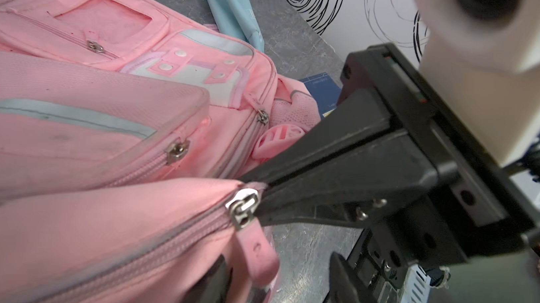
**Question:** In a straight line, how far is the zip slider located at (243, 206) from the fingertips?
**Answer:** 29 mm

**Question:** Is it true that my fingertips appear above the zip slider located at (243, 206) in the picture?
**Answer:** no

